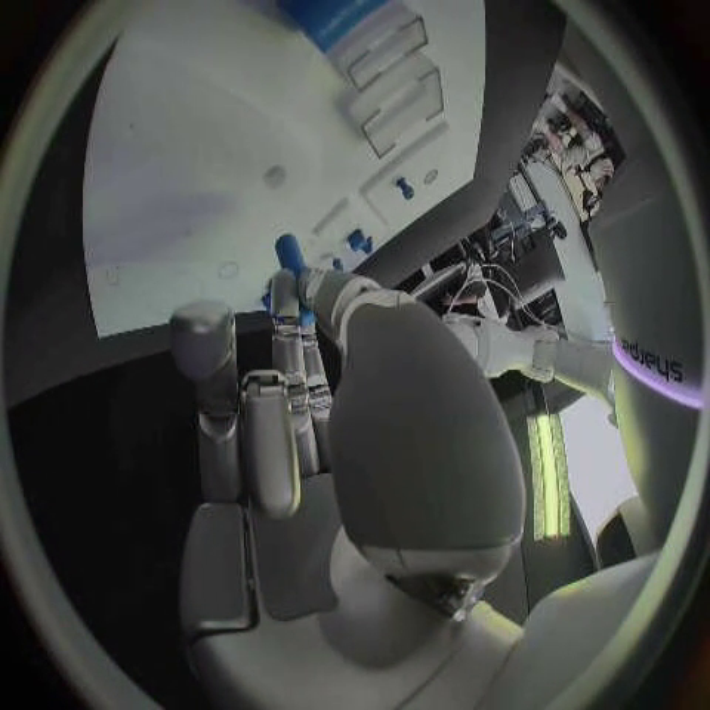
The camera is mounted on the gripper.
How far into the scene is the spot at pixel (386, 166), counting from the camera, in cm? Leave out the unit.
16.8
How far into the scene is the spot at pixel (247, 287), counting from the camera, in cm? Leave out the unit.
23.4
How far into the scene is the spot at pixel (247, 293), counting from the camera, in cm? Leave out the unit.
24.6
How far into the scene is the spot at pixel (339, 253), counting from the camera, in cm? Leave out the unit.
28.8
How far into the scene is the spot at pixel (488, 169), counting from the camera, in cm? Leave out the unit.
23.8
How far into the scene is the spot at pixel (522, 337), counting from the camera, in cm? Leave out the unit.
36.6
